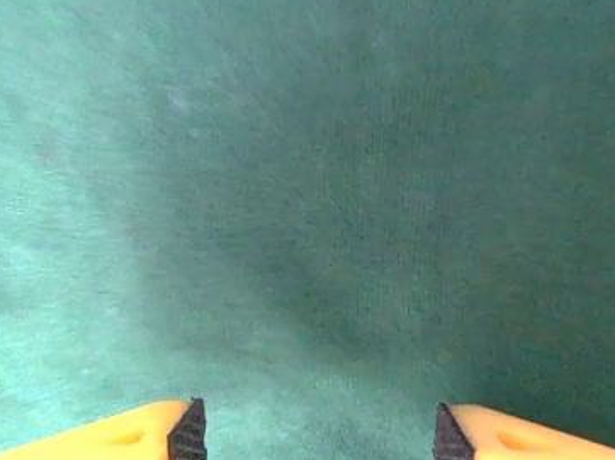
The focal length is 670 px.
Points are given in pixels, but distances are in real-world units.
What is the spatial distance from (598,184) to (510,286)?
0.071ft

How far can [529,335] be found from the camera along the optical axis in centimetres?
11.1

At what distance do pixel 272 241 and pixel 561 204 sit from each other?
0.051m

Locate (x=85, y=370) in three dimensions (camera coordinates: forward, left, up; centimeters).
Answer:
(15.3, 5.0, -3.2)

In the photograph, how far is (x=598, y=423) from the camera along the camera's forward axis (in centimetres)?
11.0

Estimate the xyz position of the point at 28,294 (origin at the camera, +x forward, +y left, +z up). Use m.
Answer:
(0.152, 0.063, -0.015)

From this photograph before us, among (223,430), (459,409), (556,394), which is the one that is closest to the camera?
(459,409)

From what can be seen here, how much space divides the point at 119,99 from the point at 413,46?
57 mm

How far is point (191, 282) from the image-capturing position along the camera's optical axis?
13.4 cm

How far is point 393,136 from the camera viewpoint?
0.357 ft

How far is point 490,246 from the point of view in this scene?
0.356ft

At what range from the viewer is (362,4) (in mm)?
104

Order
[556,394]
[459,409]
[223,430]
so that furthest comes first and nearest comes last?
[223,430]
[556,394]
[459,409]

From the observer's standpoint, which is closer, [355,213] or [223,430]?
[355,213]

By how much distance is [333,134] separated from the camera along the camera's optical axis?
4.43 inches

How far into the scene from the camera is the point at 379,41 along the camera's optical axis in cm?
10.5

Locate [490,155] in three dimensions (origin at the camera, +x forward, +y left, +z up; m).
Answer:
(0.104, -0.029, 0.012)

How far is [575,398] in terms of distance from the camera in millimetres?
111

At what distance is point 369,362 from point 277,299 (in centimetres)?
2.1

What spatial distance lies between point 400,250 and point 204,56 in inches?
1.90

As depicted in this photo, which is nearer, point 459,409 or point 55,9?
point 459,409

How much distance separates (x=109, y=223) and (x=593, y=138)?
0.303 feet

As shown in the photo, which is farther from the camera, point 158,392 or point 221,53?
point 158,392
